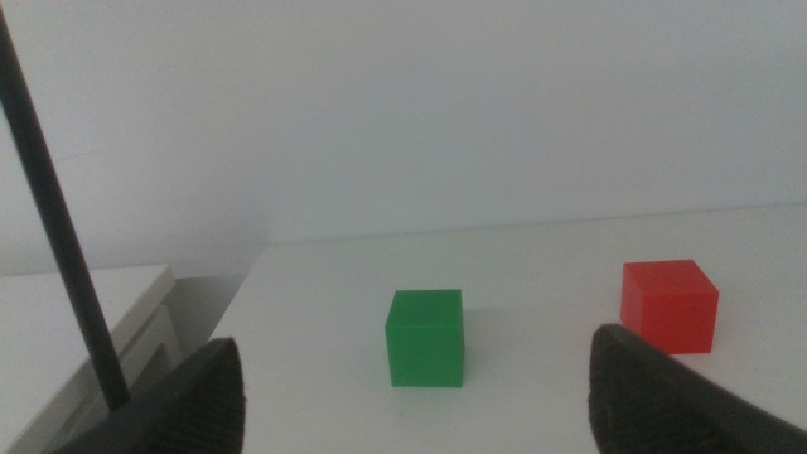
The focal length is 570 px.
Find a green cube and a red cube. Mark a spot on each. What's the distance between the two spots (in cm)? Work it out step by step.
Green cube: at (424, 320), depth ≈ 38.9 cm
Red cube: at (671, 294), depth ≈ 39.4 cm
Gap in the image plane ≈ 17.1 cm
Depth gap = 39.4 - 38.9 = 0.5 cm
Total distance = sqrt(gap in the image plane^2 + depth gap^2) = sqrt(17.1^2 + 0.5^2) = 17.1 cm
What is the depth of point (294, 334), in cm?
49.4
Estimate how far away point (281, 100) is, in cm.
61.5
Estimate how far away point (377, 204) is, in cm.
65.7
